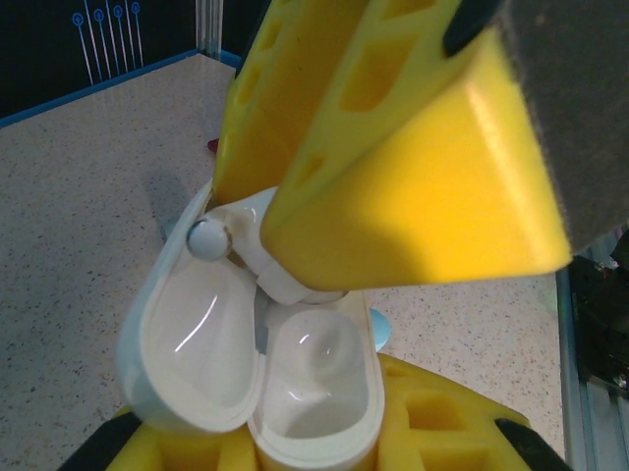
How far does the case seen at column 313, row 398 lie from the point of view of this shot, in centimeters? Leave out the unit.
6.7
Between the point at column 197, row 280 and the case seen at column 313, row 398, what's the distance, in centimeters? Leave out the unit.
2.9
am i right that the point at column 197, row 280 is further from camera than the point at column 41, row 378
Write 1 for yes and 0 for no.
0
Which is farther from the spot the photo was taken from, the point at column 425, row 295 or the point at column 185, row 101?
point at column 185, row 101
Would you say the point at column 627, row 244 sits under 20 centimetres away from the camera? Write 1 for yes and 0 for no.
0
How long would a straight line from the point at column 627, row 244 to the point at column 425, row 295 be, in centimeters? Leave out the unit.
20.5
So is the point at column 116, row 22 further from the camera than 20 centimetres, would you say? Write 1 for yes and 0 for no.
1
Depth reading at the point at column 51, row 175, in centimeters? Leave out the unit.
43.5
